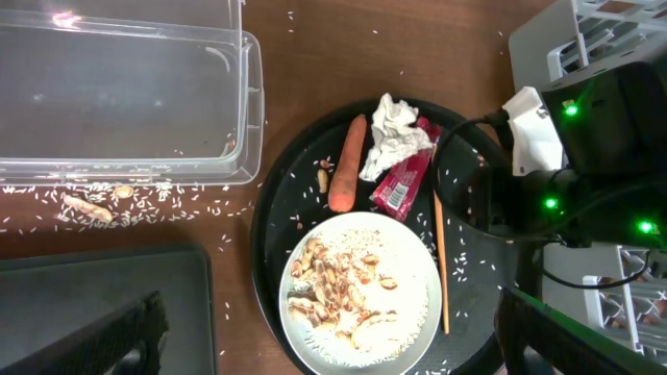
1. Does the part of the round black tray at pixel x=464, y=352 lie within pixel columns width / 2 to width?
yes
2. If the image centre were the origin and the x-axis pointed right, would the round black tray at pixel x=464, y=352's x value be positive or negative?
positive
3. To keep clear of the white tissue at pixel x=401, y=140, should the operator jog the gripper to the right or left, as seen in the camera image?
left
